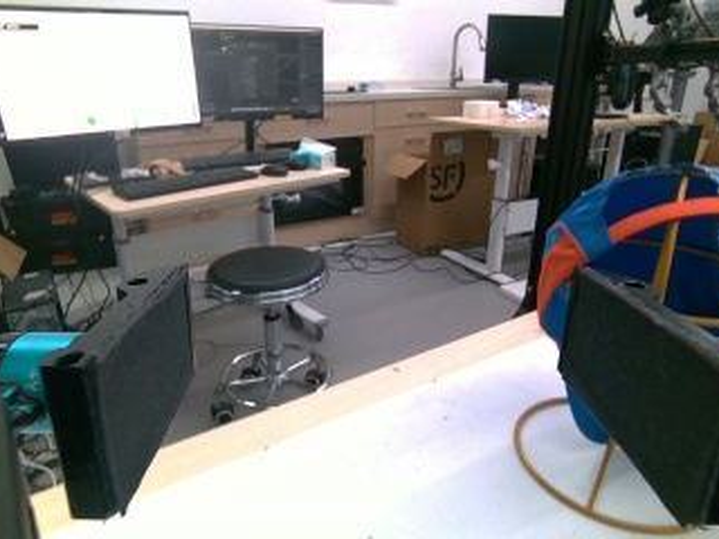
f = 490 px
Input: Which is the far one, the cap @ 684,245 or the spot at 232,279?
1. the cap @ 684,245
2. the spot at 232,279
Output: 2
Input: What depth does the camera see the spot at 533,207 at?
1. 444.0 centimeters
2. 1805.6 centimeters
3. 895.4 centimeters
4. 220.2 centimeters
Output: 4
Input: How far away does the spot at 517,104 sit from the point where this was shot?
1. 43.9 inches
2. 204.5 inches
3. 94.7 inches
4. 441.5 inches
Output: 3
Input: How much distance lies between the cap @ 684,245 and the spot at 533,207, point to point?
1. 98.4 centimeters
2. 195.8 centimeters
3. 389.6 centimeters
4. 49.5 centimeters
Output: 2
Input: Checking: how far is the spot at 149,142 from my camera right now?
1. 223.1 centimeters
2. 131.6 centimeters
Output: 1
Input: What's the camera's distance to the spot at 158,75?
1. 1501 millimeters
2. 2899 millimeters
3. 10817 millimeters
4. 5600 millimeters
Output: 1
